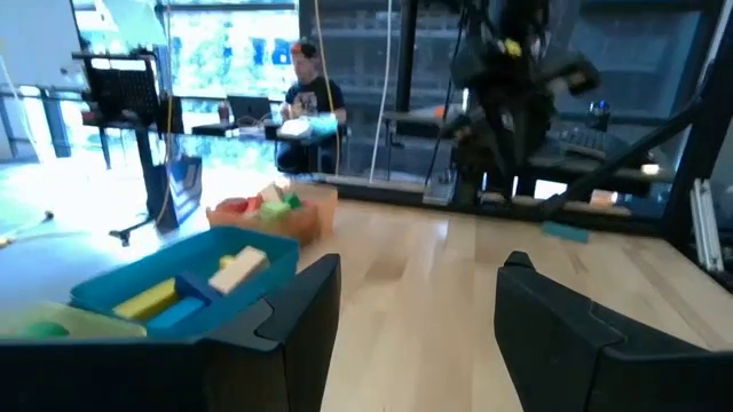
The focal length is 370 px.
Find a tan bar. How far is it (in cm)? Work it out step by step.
Location: (238, 269)
Edge pixels: (214, 287), (262, 252)
Size in pixels = √((262 - 214)² + (287 - 252)²) = 59 px
Real size ≈ 5.8 cm
Depth = focal length · real size / size in pixels = 370 · 5.8 / 59 = 36.4 cm
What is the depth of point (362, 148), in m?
3.561
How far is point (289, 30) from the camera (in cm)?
340.5
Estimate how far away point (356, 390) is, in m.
0.307
